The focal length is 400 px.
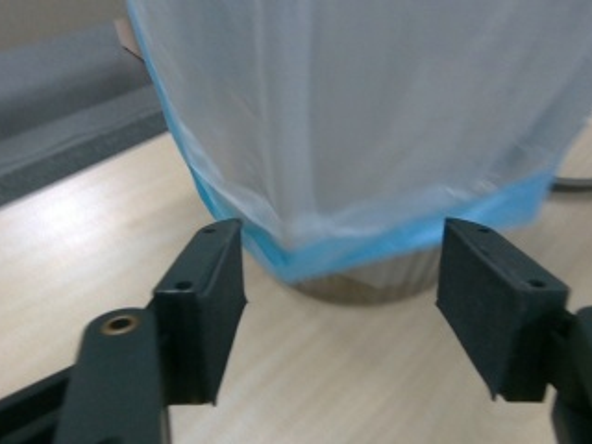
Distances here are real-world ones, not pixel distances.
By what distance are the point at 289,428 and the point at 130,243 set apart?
17.0 centimetres

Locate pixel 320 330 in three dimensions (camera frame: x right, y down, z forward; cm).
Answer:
(1.5, 6.6, 24.5)

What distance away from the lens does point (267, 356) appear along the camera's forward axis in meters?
0.235

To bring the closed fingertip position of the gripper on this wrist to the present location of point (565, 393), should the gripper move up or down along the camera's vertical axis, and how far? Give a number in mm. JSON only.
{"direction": "down", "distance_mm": 22}

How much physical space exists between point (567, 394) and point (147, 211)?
0.298 m

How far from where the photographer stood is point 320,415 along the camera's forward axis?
0.213 m

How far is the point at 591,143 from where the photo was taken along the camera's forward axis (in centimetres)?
37.1

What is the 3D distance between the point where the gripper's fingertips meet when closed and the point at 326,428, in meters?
0.138

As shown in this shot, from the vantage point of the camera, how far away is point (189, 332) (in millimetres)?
72

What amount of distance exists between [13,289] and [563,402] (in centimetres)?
30.6

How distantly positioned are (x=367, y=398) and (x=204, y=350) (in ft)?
0.563

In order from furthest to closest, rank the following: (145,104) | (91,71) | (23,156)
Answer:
(91,71) → (145,104) → (23,156)

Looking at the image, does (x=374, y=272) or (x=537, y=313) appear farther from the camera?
(x=374, y=272)

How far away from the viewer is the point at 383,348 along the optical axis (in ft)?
0.778

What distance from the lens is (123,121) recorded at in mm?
1521

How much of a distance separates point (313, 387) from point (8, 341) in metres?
0.183

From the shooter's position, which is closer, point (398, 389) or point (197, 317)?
point (197, 317)

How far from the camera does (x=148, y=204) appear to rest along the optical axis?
0.319 m

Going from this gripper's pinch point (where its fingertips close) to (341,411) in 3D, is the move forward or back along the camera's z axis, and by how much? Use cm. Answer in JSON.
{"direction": "forward", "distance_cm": 10.1}

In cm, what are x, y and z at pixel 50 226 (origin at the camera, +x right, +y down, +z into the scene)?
(-18.3, 0.3, 30.5)

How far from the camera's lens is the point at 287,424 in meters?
0.210

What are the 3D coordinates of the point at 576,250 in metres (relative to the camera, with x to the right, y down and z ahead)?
(0.206, 0.021, 0.285)

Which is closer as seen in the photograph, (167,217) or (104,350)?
(104,350)

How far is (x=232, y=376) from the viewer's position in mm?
227

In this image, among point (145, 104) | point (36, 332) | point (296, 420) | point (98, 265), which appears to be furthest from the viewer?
point (145, 104)

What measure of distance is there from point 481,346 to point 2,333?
0.903ft

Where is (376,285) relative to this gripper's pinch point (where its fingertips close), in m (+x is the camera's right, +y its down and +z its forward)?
(0.033, 0.030, 0.122)
